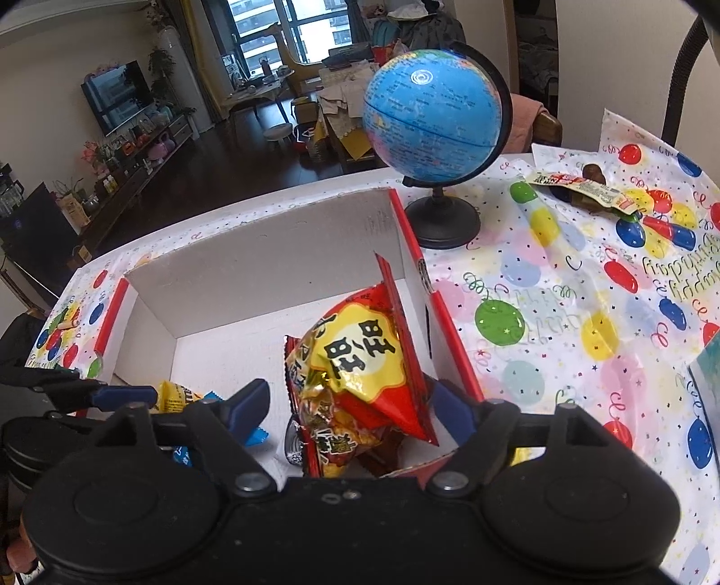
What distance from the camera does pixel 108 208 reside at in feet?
7.25

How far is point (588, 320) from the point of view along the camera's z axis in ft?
0.84

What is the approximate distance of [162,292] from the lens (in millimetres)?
306

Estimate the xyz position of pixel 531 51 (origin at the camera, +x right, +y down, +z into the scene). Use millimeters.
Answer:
(1753, -2511, 2234)

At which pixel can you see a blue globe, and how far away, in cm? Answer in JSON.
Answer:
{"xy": [437, 104], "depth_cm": 23.0}

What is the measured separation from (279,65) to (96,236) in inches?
127.03

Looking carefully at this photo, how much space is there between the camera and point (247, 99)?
272.2cm

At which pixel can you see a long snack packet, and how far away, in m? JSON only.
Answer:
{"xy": [581, 189], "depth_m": 0.333}

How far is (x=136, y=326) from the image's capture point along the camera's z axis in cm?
28.6

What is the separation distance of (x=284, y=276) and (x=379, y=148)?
0.502 feet

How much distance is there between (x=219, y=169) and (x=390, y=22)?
7.434 ft

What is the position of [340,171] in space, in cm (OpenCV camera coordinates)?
(-8.5, -89.1, 208.5)

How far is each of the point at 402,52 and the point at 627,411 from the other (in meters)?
2.07

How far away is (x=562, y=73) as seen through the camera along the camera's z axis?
0.67 m

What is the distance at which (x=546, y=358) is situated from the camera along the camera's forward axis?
0.25m

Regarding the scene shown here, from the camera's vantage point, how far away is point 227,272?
30.5cm

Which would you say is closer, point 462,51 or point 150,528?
point 150,528

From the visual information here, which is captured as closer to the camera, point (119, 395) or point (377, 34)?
point (119, 395)

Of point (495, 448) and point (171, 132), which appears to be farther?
point (171, 132)
